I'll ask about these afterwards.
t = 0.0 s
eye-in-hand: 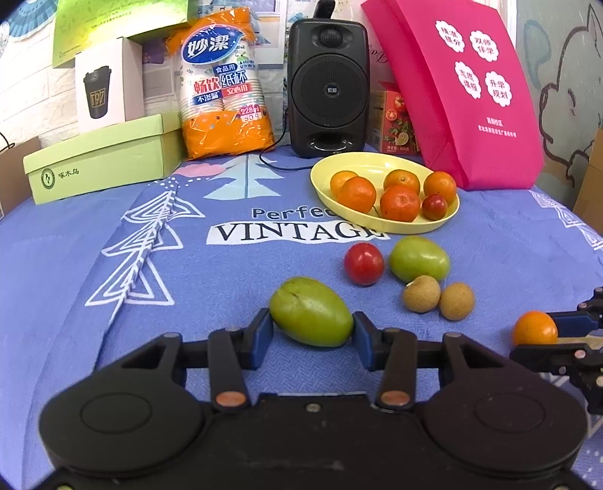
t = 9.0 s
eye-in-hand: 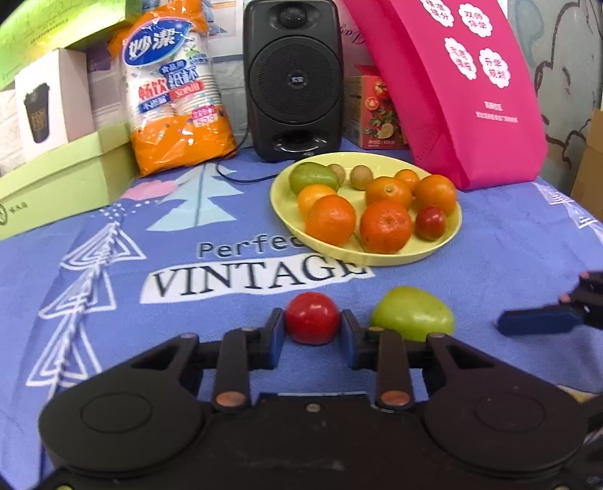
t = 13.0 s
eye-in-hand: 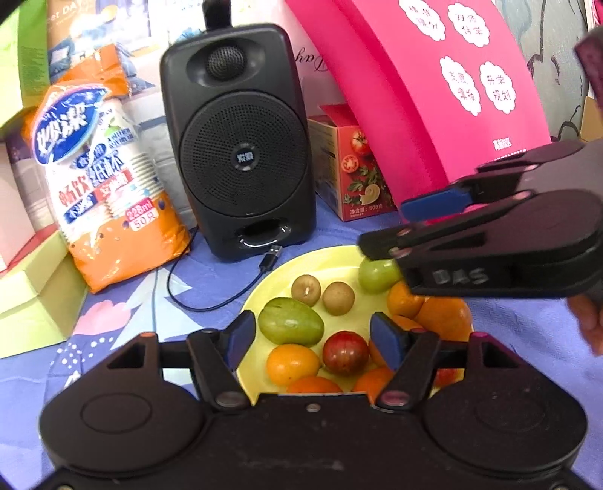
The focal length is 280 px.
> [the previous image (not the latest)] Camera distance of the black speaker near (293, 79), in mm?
295
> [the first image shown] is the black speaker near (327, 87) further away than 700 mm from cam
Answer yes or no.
no
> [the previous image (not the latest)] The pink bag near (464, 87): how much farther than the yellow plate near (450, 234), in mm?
65
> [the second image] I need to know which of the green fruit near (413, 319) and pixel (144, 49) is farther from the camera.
pixel (144, 49)
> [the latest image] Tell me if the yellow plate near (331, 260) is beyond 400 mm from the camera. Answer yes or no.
no
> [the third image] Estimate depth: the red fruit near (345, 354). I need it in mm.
172
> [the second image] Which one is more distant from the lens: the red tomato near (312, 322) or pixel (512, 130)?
pixel (512, 130)
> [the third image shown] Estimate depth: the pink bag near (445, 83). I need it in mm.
215
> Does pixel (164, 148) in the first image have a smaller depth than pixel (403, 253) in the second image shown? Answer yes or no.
no
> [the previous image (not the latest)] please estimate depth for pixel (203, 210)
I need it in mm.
266
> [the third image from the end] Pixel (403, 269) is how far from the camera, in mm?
196
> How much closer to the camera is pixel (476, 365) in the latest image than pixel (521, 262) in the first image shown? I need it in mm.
161
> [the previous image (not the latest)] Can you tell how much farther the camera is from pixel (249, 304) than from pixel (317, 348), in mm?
26
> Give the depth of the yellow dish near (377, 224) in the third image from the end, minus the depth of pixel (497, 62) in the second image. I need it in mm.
-41
